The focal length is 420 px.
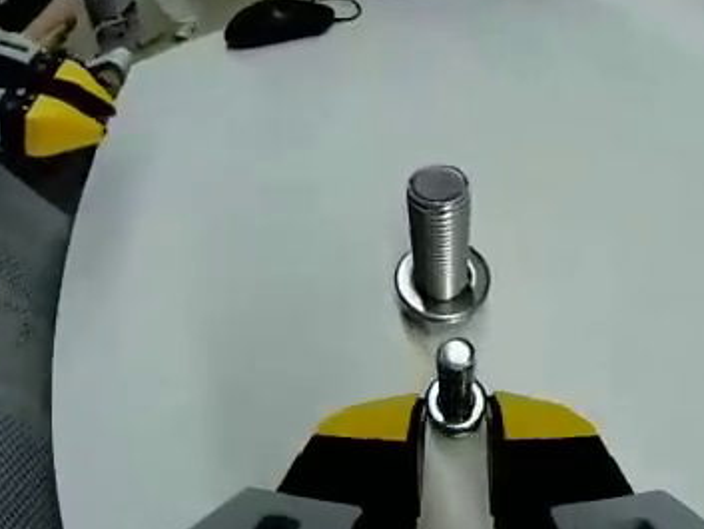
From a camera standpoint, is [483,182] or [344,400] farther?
[483,182]

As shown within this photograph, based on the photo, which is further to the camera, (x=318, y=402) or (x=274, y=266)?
(x=274, y=266)

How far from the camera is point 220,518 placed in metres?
0.060

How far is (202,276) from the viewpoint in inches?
7.89

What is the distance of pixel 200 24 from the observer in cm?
254.7

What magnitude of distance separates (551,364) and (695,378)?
63 millimetres

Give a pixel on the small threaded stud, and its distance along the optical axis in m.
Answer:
(455, 378), 0.098 m

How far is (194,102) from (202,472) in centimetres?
27.8

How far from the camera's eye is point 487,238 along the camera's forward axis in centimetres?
18.4

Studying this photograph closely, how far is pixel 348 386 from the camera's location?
156 mm

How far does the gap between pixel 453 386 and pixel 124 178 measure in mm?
267

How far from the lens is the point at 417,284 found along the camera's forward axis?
155mm

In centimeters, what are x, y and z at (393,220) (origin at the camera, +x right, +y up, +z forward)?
(2.0, 2.1, 20.0)

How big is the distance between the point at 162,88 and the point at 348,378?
0.331m

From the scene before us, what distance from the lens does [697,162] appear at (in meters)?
0.185

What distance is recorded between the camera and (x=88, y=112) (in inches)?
7.74

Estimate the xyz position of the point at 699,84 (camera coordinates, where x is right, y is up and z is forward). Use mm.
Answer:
(279, 142, 232)

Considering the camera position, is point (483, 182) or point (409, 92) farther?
point (409, 92)

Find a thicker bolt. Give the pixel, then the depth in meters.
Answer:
(441, 234), 0.123 meters
